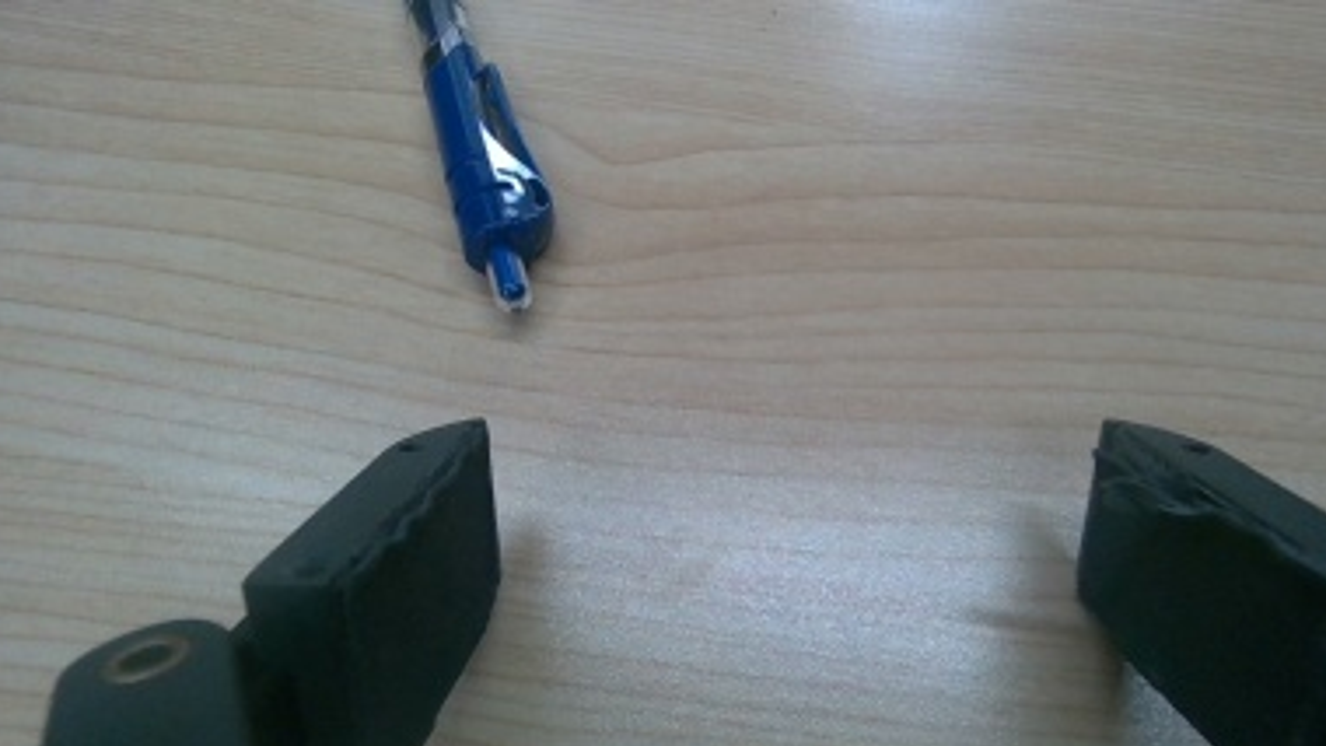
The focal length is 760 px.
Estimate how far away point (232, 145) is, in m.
0.144
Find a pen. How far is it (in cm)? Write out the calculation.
Location: (481, 159)
Edges: (443, 160), (525, 140)
Apparent span = √((525 − 443)² + (160 − 140)²) = 84 px
Physical span ≈ 1.4 cm
Distance = focal length × physical span / apparent span = 760 × 1.4 / 84 = 12.7 cm
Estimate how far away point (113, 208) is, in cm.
13.6
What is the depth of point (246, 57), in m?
0.156
